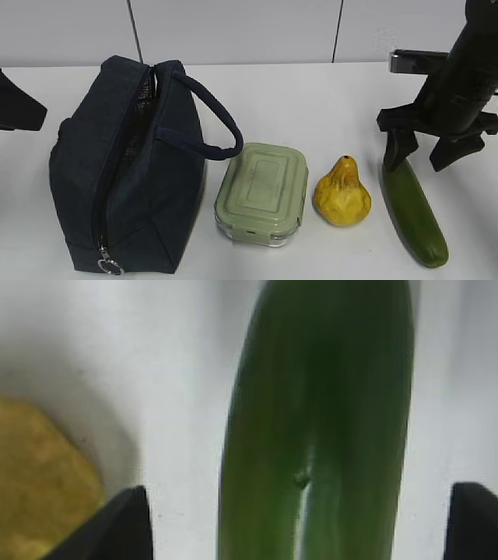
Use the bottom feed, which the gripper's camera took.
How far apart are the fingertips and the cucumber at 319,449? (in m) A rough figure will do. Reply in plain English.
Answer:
The cucumber at 319,449 sits 0.02 meters from the gripper's fingertips.
